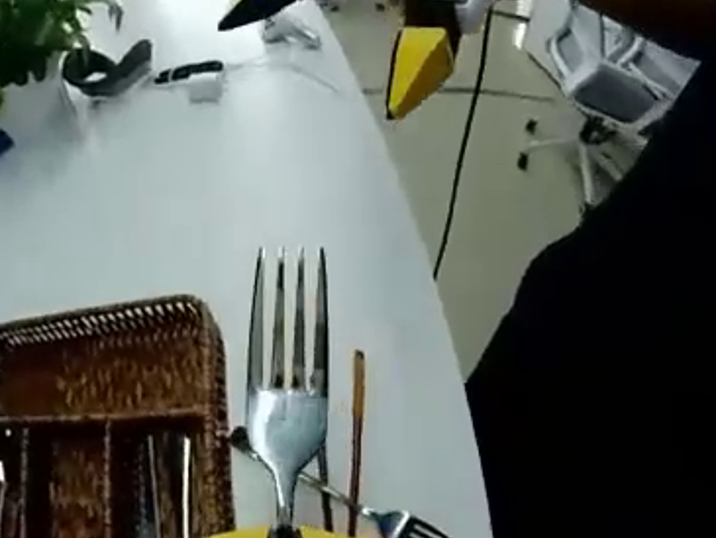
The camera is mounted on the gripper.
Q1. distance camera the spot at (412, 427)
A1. 32.0 cm

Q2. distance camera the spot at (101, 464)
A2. 26.3 cm

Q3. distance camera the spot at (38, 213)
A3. 42.0 cm

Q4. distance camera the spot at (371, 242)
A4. 42.1 cm

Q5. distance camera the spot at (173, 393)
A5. 30.8 cm

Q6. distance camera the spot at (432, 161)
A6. 154.6 cm

